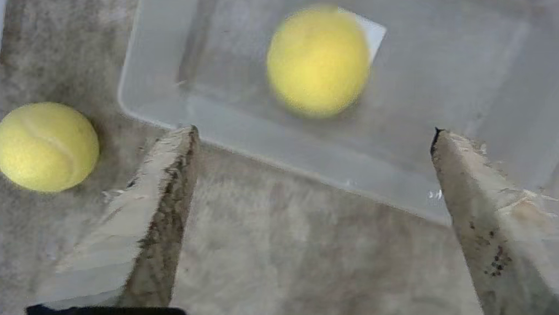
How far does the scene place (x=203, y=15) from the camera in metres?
0.284

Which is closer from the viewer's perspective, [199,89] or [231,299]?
[199,89]

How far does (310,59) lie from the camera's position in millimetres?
233

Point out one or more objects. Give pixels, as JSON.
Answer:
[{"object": "clear box", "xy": [263, 143]}]

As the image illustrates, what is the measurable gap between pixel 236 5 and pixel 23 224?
274 mm

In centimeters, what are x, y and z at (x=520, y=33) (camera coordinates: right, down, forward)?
(19.4, -10.0, 28.1)

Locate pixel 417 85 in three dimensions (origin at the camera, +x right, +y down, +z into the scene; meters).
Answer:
(0.115, -0.060, 0.294)

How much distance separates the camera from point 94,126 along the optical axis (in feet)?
1.000

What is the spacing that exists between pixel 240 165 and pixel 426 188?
16.3 centimetres

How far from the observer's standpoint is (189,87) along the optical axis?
295 millimetres

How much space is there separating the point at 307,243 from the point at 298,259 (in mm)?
18

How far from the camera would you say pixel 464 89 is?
29.3 cm

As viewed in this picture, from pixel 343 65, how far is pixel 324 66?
1.4 centimetres

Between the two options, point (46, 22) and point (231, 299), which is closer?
point (46, 22)

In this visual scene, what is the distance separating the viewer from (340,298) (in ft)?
1.110

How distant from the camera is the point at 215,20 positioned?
0.284 metres

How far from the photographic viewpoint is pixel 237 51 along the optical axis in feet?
0.950

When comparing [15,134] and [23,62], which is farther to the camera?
[23,62]
